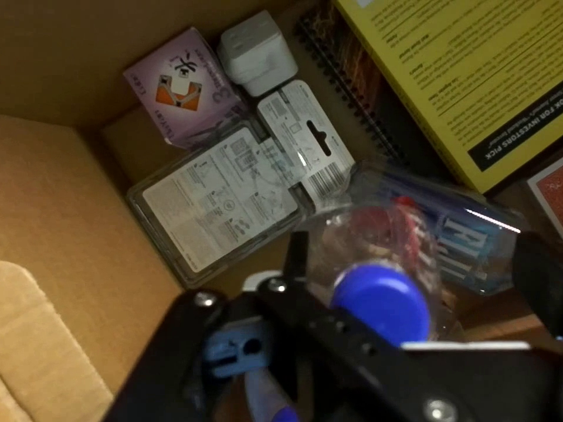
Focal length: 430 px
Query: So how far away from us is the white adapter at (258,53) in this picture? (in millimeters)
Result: about 313 mm
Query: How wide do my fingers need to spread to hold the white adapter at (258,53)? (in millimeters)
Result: about 50 mm
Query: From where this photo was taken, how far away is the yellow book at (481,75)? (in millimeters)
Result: about 329 mm
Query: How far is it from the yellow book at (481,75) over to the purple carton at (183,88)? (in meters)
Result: about 0.222 m
